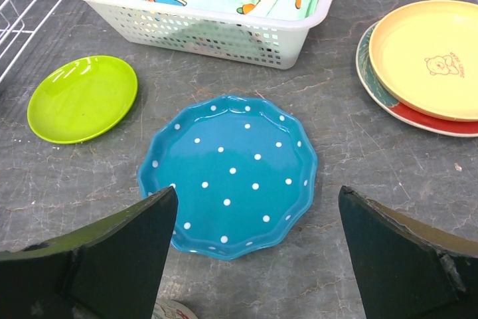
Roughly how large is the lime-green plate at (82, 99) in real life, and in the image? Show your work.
True span ≈ 15.1 cm
Opposite edges: (30, 126), (135, 73)
Apparent span = √((135 - 30)² + (126 - 73)²) = 118 px
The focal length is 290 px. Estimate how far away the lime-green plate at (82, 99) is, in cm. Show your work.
Distance from the camera = focal length · true span / apparent span = 290 · 15.1 / 118 = 37.1 cm
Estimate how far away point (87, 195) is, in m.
0.339
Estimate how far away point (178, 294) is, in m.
0.282
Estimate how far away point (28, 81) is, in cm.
43.6
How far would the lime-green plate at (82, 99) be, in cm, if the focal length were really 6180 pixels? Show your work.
Distance from the camera = focal length · true span / apparent span = 6180 · 15.1 / 118 = 790.8 cm
